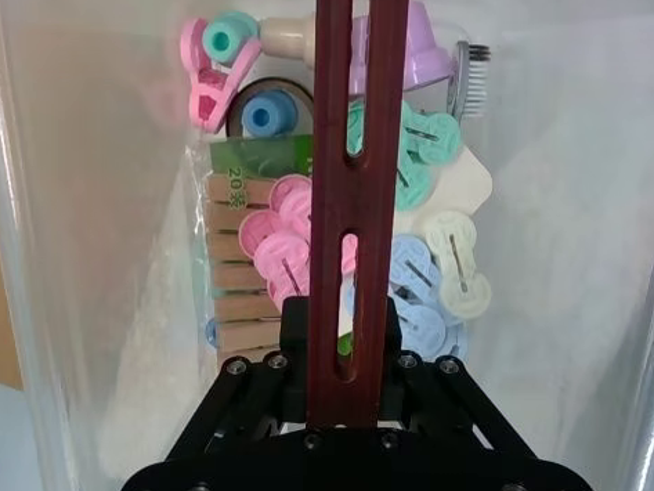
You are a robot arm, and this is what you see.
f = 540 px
closer to camera: pixel [0, 452] or pixel [415, 374]?
Pixel [415, 374].
Checking: how far is pixel [289, 439] from pixel [391, 392]?
1.4 inches.
Can you tell how far pixel [260, 396] is from the camera?
5.6 inches.
Estimate how far from the lens pixel [289, 439] is.
4.8 inches.
Tell me if pixel [391, 392] is beyond 4 inches from the camera. Yes or no?
Yes.
Depth of pixel [32, 455] from the viewer?
24.0 inches.
In three-dimensional space, how far apart are pixel [260, 396] and pixel [415, 374]?
1.7 inches.
What's the camera depth reading for pixel [6, 328]?
14.9 inches.
